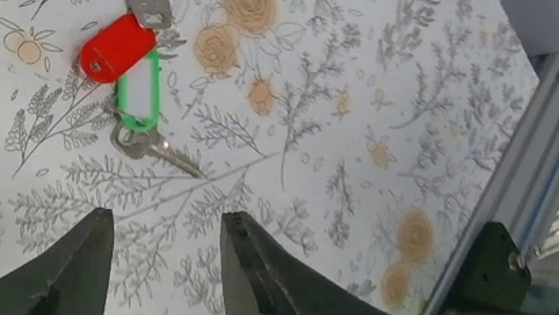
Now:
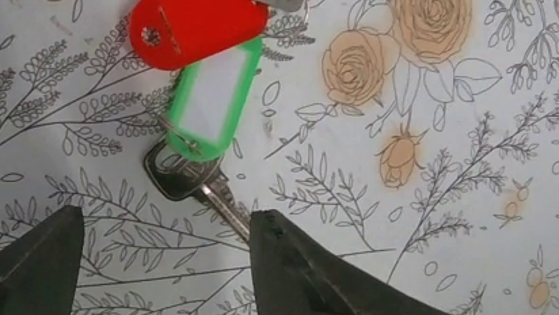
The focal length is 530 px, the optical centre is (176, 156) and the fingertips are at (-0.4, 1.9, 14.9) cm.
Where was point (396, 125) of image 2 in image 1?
[252, 76]
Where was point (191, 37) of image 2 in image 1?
[117, 60]
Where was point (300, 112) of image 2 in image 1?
[192, 85]
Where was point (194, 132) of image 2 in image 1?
[137, 115]
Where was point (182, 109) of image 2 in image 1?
[125, 104]
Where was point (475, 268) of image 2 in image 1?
[333, 150]
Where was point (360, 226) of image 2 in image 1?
[252, 144]
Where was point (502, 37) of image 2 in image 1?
[297, 5]
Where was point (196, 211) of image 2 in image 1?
[152, 162]
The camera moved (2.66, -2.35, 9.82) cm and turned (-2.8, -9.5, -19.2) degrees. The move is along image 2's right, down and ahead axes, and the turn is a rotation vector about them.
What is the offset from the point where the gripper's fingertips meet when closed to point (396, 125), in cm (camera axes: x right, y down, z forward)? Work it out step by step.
Same point in image 1: (252, 76)
Lens distortion: small
With the camera's turn undone = (252, 76) rotated by (2.8, 9.5, 19.2) degrees = (372, 92)
Disparity in y = 92 − 125 = -33 px
Pixels from centre = 92 − 156 = -64 px
Depth = (focal length × move down − pixels from centre × move ahead) ÷ disparity = (530 × (-2.35) − (-64) × 9.82) ÷ (-33) = (-1245.5 − (-628.48)) ÷ (-33) = -617.02 ÷ (-33) = 18.7 cm
Right of the camera = (x − centre x) × depth ÷ focal length = (396 − 176) × 18.7 ÷ 530 = 7.8 cm
Down from the camera = (y − centre y) × depth ÷ focal length = (125 − 156) × 18.7 ÷ 530 = -1.1 cm
Offset = (right, down, depth) − fingertips = (7.8, -1.1, 18.7) − (-0.4, 1.9, 14.9) = (8.2, -3.0, 3.8) cm
Between the fingers? no
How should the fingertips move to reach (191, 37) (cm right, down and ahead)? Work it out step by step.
Same point in image 1: (117, 60)
Lens distortion: small
With the camera's turn undone = (117, 60) rotated by (2.8, 9.5, 19.2) degrees = (243, 34)
Disparity in x = 243 − 191 = 52 px
Pixels from centre = 243 − 176 = 67 px
Depth = (focal length × move right − pixels from centre × move ahead) ÷ disparity = (530 × 2.66 − 67 × 9.82) ÷ 52 = (1409.8 − 657.94) ÷ 52 = 751.86 ÷ 52 = 14.5 cm
Right of the camera = (x − centre x) × depth ÷ focal length = (191 − 176) × 14.5 ÷ 530 = 0.4 cm
Down from the camera = (y − centre y) × depth ÷ focal length = (37 − 156) × 14.5 ÷ 530 = -3.3 cm
Offset = (right, down, depth) − fingertips = (0.4, -3.3, 14.5) − (-0.4, 1.9, 14.9) = (0.8, -5.2, -0.4) cm
Between the fingers? no
